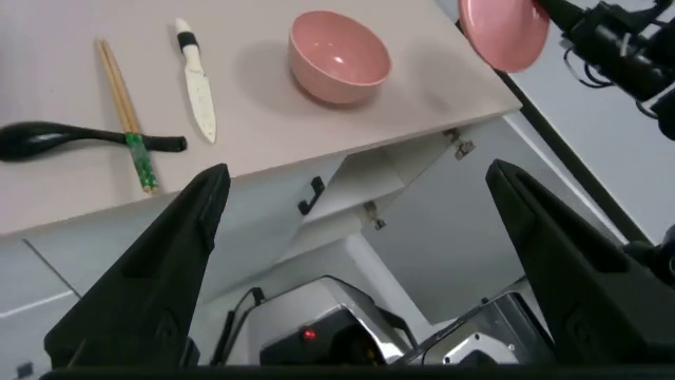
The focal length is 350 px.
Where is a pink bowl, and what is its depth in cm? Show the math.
Pixel: (340, 56)
Endpoints: (289, 46), (388, 73)
Size in the image = √((388 - 289)² + (73 - 46)²) = 103 px
Actual size ≈ 14.3 cm
Depth = focal length × actual size / size in the image = 350 × 14.3 / 103 = 48.6 cm
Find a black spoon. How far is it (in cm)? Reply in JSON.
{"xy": [76, 134], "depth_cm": 32.4}
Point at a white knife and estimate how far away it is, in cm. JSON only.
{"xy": [194, 78], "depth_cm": 42.8}
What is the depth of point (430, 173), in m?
0.90
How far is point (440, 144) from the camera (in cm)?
84.2
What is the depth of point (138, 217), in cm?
36.2
